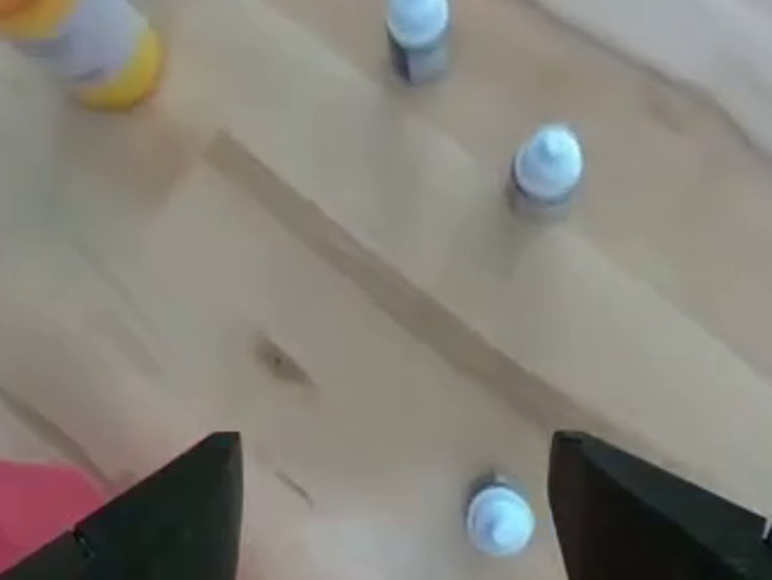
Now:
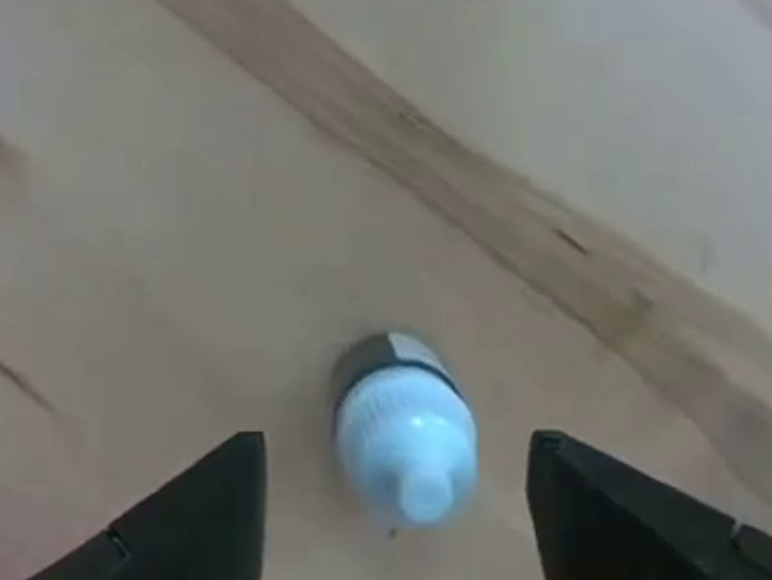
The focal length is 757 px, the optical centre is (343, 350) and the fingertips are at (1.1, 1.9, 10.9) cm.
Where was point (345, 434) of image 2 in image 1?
[474, 510]
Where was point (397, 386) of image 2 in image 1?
[495, 491]
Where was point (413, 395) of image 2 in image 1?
[502, 494]
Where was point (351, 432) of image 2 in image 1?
[477, 508]
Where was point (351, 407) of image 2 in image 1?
[476, 498]
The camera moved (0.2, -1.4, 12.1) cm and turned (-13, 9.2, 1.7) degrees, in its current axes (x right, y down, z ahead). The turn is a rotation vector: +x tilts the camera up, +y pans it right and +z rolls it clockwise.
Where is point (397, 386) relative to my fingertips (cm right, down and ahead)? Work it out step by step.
Match in image 1: (495, 491)
Lens distortion: small
With the camera's turn undone = (495, 491) rotated by (13, -9.2, -1.7) degrees = (371, 314)
Disparity in y = 314 - 386 = -72 px
Pixels from centre = 314 - 350 = -36 px
Depth = (focal length × move down - pixels from centre × move ahead) / disparity = (757 × (-1.4) - (-36) × 12.1) / (-72) = (-1059.8 - (-435.6)) / (-72) = -624.2 / (-72) = 8.7 cm
Right of the camera = (x - centre x) × depth / focal length = (397 - 343) × 8.7 / 757 = 0.6 cm
Down from the camera = (y - centre y) × depth / focal length = (386 - 350) × 8.7 / 757 = 0.4 cm
From the fingertips = (right, down, depth) - fingertips = (0.6, 0.4, 8.7) - (1.1, 1.9, 10.9) = (-0.5, -1.5, -2.2) cm
Is that point where the fingertips would close? no
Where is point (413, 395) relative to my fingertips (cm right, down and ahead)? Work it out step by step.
Match in image 1: (502, 494)
Lens distortion: small
With the camera's turn undone = (502, 494) rotated by (13, -9.2, -1.7) degrees = (378, 316)
Disparity in y = 316 - 395 = -79 px
Pixels from centre = 316 - 350 = -34 px
Depth = (focal length × move down - pixels from centre × move ahead) / disparity = (757 × (-1.4) - (-34) × 12.1) / (-79) = (-1059.8 - (-411.4)) / (-79) = -648.4 / (-79) = 8.2 cm
Right of the camera = (x - centre x) × depth / focal length = (413 - 343) × 8.2 / 757 = 0.8 cm
Down from the camera = (y - centre y) × depth / focal length = (395 - 350) × 8.2 / 757 = 0.5 cm
From the fingertips = (right, down, depth) - fingertips = (0.8, 0.5, 8.2) - (1.1, 1.9, 10.9) = (-0.3, -1.4, -2.7) cm
Is that point where the fingertips would close? no
